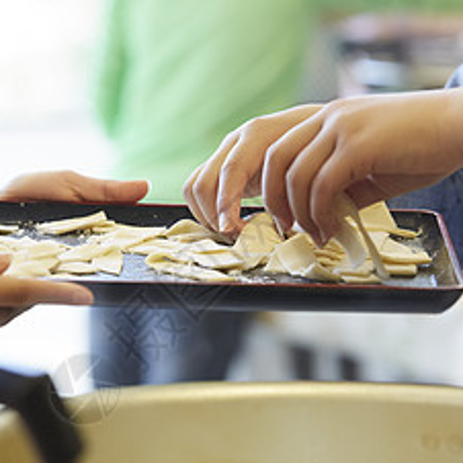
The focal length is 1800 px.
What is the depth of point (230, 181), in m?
1.20
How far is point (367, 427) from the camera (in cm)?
96.4
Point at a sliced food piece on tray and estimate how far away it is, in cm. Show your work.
Pixel: (72, 224)
Edges: (37, 228), (107, 220)
Size in the image = √((107 − 37)² + (228 − 220)²) = 70 px
Actual size ≈ 5.4 cm
Distance from the camera = focal length × actual size / size in the image = 1800 × 5.4 / 70 = 138.9 cm
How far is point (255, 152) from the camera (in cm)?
119.7
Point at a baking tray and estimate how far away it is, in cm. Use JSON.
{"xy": [236, 293], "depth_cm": 120.6}
